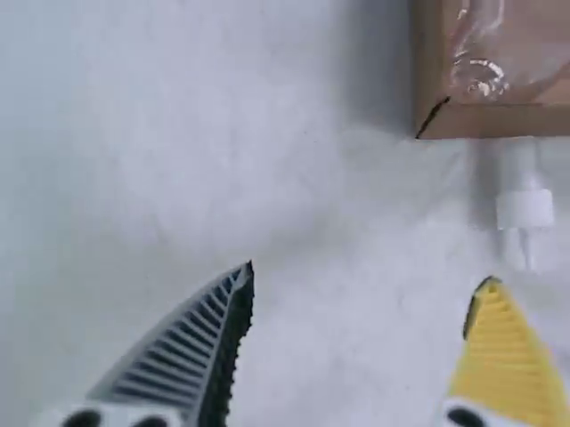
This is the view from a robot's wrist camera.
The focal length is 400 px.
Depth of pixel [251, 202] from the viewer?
21.2cm
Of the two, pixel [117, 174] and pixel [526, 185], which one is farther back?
pixel [117, 174]
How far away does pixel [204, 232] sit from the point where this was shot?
21.3cm
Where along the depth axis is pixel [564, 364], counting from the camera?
18.2cm
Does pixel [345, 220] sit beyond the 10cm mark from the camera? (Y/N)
Y
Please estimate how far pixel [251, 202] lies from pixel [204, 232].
3.0cm
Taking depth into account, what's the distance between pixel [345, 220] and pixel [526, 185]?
8.8cm
